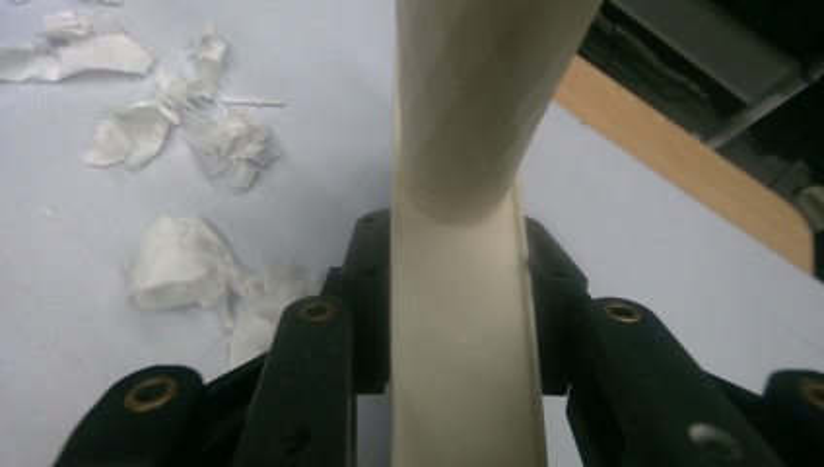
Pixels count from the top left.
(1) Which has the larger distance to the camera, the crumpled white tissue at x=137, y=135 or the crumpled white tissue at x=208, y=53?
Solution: the crumpled white tissue at x=208, y=53
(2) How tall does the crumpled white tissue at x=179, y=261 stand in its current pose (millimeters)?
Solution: 20mm
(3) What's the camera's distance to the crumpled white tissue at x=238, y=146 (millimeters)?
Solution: 182mm
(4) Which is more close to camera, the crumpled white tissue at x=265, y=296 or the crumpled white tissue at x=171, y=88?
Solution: the crumpled white tissue at x=265, y=296
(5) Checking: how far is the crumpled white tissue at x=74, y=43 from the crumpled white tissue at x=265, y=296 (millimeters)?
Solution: 140mm
